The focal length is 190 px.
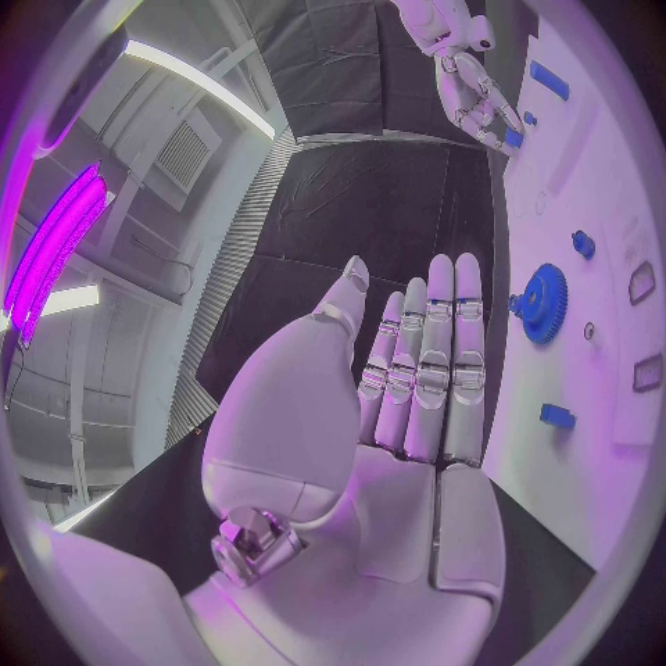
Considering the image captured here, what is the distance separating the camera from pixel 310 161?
3.379 ft

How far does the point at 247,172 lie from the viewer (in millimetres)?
1324

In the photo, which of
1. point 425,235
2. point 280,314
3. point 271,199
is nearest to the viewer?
point 425,235

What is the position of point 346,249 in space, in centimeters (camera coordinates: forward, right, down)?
(79.9, 4.6, -31.0)

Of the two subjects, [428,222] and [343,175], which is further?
[343,175]

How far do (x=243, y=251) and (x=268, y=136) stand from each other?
107.1 centimetres

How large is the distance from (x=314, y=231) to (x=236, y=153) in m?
1.39

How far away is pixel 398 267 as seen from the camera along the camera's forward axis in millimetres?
695

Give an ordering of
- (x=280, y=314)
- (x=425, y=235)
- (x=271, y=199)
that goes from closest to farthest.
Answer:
(x=425, y=235) < (x=280, y=314) < (x=271, y=199)

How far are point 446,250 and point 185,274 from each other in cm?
192.2

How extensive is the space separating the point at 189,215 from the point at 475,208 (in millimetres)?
2216

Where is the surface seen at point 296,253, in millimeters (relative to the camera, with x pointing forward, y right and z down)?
(906, -201, -338)

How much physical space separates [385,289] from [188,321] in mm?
1525

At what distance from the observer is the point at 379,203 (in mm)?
781

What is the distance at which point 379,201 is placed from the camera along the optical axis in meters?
0.78

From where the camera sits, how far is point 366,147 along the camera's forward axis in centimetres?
88.7

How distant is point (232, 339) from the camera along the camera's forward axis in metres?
0.96

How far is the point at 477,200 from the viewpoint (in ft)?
2.00

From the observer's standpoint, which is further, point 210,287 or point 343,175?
point 210,287

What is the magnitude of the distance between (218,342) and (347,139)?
1310 millimetres

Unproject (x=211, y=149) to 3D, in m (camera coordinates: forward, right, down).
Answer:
(1.293, -1.258, -1.520)

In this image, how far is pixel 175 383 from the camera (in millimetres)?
1221
